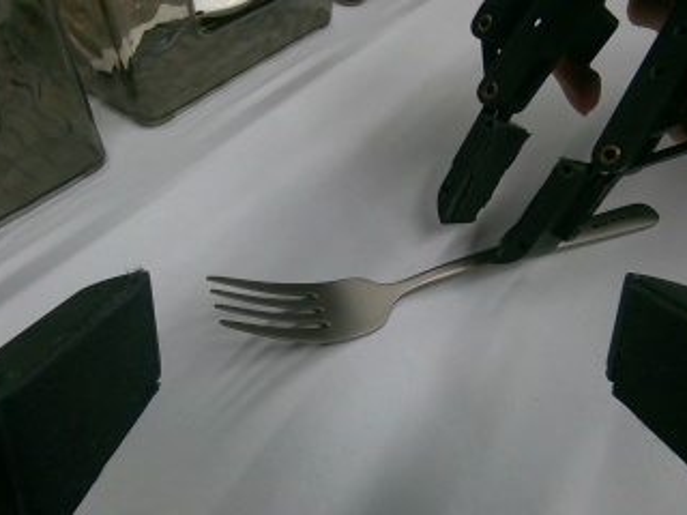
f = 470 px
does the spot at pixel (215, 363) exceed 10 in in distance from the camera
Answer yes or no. No
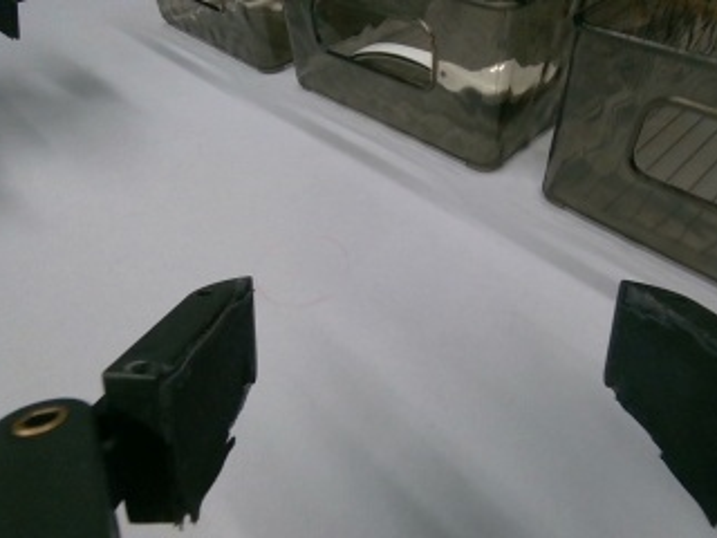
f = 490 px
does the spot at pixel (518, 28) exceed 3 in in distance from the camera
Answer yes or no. Yes
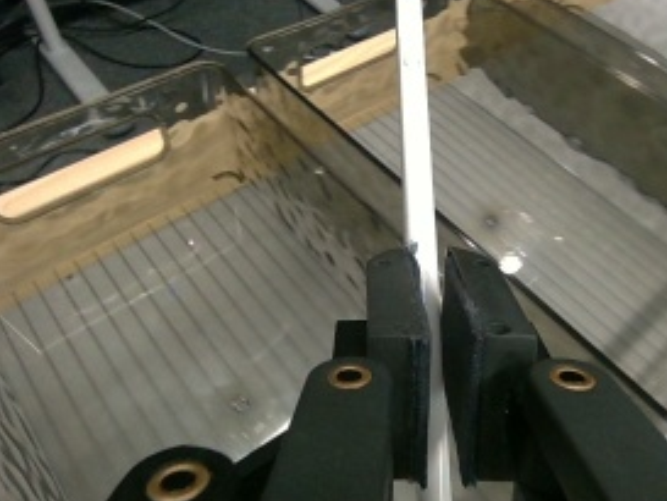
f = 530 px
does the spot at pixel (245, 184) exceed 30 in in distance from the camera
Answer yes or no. No
